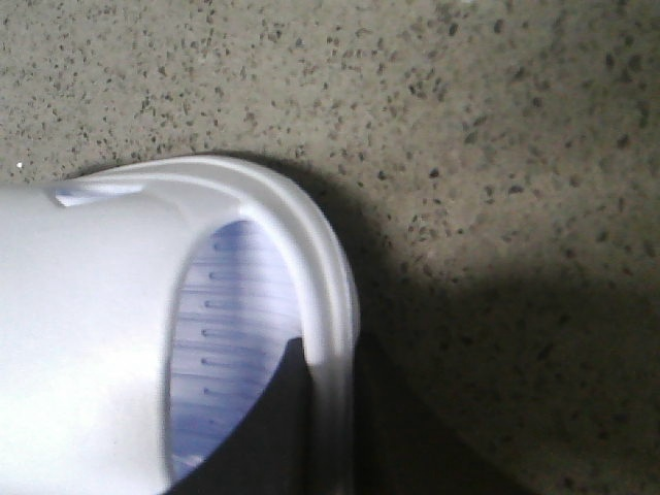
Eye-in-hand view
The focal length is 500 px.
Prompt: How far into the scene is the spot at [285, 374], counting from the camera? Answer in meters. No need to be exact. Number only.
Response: 0.09

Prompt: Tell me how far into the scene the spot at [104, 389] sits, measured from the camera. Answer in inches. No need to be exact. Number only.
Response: 5

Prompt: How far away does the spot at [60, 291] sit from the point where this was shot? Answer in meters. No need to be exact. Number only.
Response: 0.13

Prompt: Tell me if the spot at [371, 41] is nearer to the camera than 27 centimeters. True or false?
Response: true

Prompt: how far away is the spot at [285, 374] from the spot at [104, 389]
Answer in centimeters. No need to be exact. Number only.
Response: 5

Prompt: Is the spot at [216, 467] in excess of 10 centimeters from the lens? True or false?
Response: false

